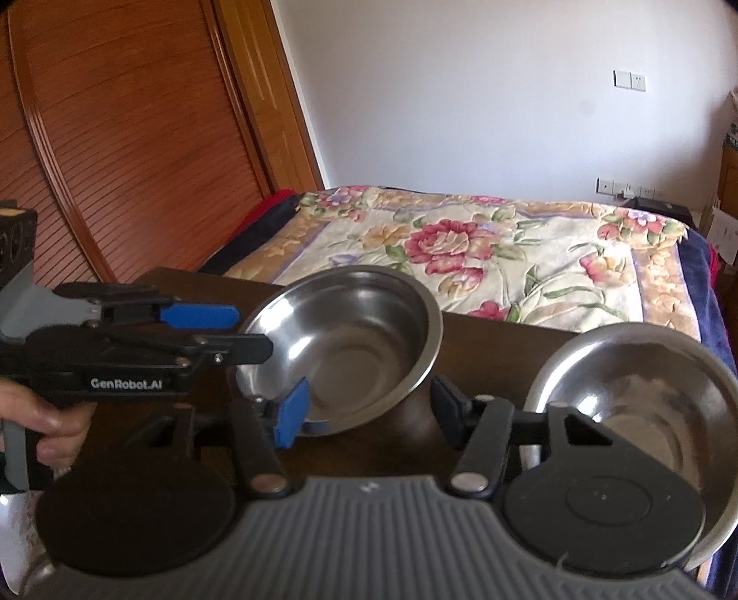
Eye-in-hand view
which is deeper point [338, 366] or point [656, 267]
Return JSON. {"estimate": "point [656, 267]"}
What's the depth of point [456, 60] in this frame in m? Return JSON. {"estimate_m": 1.32}
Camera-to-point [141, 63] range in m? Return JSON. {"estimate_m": 0.62}
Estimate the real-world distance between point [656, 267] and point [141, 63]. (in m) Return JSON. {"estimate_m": 1.53}
